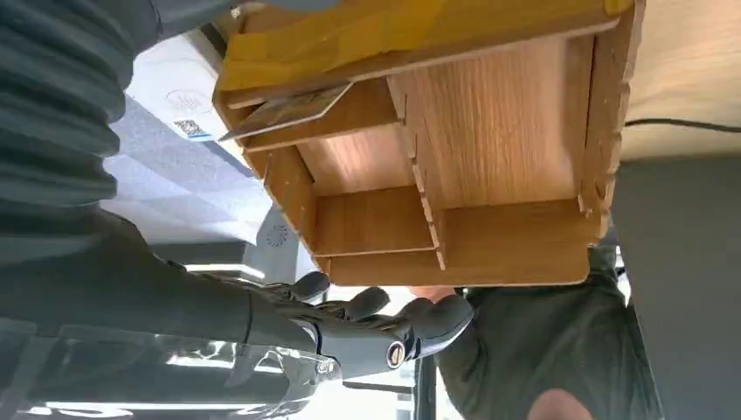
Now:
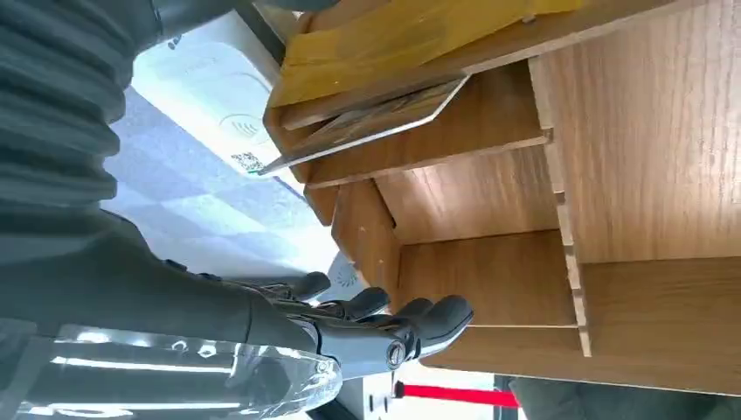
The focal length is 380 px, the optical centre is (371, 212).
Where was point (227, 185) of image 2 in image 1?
[146, 145]
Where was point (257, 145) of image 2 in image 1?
[199, 114]
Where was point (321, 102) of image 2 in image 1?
[256, 90]
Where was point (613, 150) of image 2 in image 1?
[456, 130]
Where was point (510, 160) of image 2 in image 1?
[389, 134]
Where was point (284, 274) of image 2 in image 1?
[211, 239]
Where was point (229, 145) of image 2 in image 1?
[173, 114]
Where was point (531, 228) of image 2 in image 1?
[410, 183]
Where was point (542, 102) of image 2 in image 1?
[395, 101]
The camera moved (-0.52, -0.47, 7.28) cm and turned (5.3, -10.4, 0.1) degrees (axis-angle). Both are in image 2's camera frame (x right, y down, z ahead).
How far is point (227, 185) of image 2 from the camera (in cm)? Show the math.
Same point in image 1: (146, 145)
Lens distortion: small
Corrected for the turn = (146, 145) rotated by (-5.3, 10.4, -0.1) degrees = (233, 185)
Shift in x = 233 − 227 = 6 px, too small to triangulate
Depth ≈ 202.5 cm
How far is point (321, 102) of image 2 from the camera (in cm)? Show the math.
Same point in image 1: (256, 90)
Lens distortion: small
Corrected for the turn = (256, 90) rotated by (-5.3, 10.4, -0.1) degrees = (330, 132)
Shift in y = 132 − 102 = 30 px
Pixels from centre = 132 − 212 = -80 px
Depth = (focal length × move down − pixels from centre × move ahead) / shift = (380 × (-0.47) − (-80) × 7.28) / 30 = (-178.6 − (-582.4)) / 30 = 403.8 / 30 = 13.5 cm
